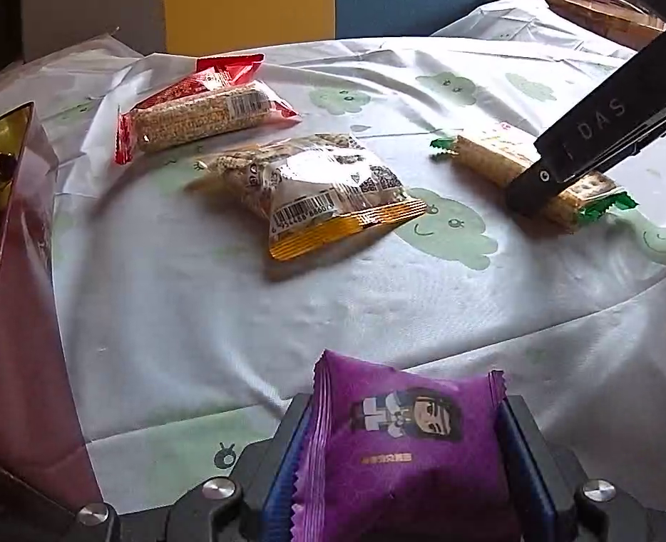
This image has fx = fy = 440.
Operator: Along the viewing direction, how far away is the purple snack at (407,458) (centimetres)?
Robot: 8.6 cm.
Operator: closer to camera: the surface at (217,82) or the surface at (317,520)?
Robot: The surface at (317,520).
Operator: Is the surface at (657,57) nearer the camera than the surface at (605,375), or is it the reverse?
Robot: The surface at (657,57).
Operator: Checking: how far is the surface at (146,255) from my camera right now (centimetres)?
Robot: 18.6 cm.
Operator: What's the z-distance of the surface at (155,485) from the camera (centimetres)?
Robot: 11.1 cm.
Operator: Report the depth value at the surface at (461,423). In centimetres, please.
Robot: 9.5 cm.
Operator: Can you estimate how far the purple snack at (407,458) is from the surface at (155,485) (centimetres)?
Robot: 7.7 cm.
